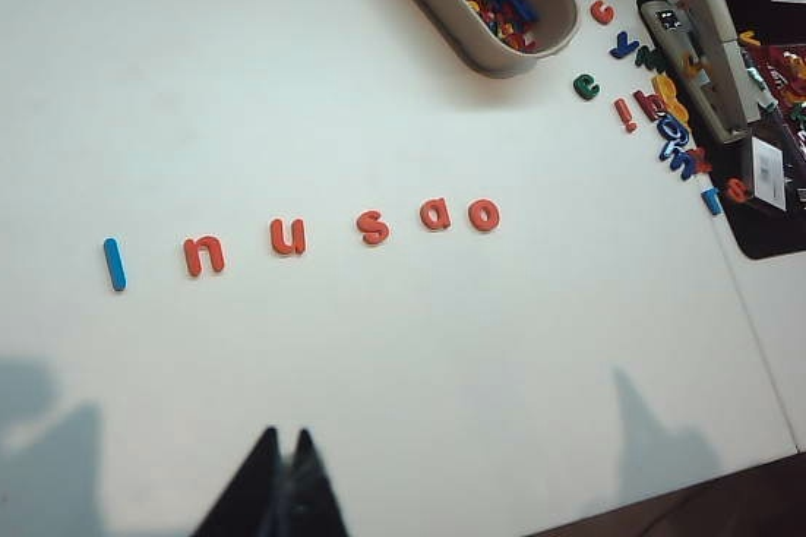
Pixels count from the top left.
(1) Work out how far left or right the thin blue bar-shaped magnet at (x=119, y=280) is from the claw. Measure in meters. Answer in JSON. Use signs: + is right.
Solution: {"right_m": -0.130}
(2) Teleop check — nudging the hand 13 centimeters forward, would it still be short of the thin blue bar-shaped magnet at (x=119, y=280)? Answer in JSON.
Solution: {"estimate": true}
